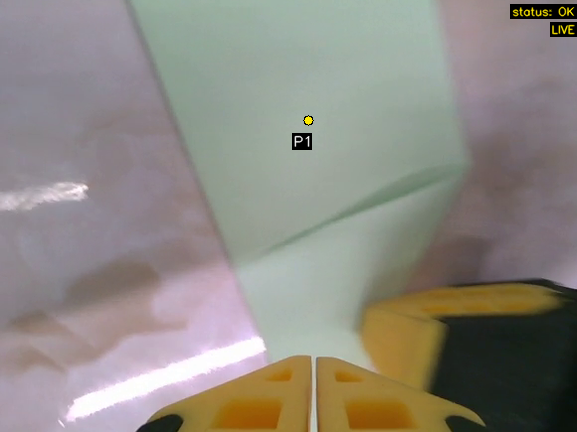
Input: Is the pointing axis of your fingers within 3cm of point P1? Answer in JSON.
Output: {"value": false}
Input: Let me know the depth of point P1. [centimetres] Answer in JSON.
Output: {"value_cm": 12.5}
